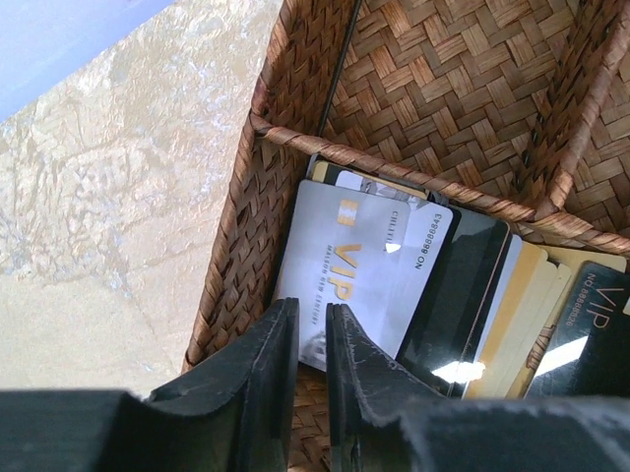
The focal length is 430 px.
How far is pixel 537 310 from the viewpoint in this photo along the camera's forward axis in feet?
0.581

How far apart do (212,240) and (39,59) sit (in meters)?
0.147

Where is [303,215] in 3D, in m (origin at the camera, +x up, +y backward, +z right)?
(0.009, -0.200, -0.005)

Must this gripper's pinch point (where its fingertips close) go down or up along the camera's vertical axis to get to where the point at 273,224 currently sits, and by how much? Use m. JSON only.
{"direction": "up", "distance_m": 0.030}

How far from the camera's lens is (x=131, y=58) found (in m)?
0.234

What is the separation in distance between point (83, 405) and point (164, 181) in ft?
0.717

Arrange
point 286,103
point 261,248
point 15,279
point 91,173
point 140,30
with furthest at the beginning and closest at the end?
1. point 15,279
2. point 91,173
3. point 140,30
4. point 261,248
5. point 286,103

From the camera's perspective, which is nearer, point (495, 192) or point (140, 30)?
point (495, 192)

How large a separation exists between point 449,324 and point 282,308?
9.2 centimetres

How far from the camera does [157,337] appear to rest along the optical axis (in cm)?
25.1

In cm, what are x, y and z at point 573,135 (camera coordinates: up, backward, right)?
(2.7, -11.0, 6.9)

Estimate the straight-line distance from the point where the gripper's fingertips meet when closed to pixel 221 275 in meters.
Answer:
0.034

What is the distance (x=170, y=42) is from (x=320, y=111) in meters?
0.092

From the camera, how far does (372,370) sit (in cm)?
8.3

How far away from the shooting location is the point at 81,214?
0.841 ft

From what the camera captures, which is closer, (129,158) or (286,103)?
(286,103)

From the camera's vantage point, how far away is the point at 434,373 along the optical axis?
0.625 ft

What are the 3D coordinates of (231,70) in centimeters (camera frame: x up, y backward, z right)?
(8.5, -21.8, -4.2)

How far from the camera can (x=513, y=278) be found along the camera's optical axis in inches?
6.96

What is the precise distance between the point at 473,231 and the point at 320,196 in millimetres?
69

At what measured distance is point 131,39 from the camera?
0.233 m

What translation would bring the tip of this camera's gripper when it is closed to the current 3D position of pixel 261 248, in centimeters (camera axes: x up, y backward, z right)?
(2.0, -3.6, -2.2)

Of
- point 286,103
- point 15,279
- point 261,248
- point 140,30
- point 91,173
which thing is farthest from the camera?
point 15,279

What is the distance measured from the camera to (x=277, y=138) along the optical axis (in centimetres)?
13.4

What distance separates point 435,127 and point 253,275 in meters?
0.106

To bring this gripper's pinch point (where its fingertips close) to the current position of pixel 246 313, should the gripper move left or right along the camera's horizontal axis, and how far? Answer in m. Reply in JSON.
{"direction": "left", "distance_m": 0.029}

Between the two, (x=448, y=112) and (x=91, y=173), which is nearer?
(x=448, y=112)
